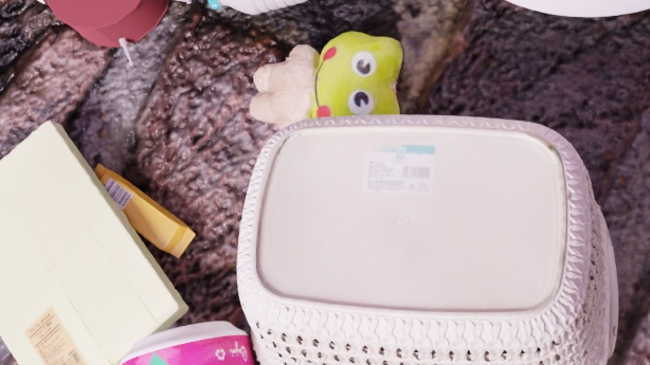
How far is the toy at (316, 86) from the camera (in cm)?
72.2
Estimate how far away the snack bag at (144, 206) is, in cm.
73.7
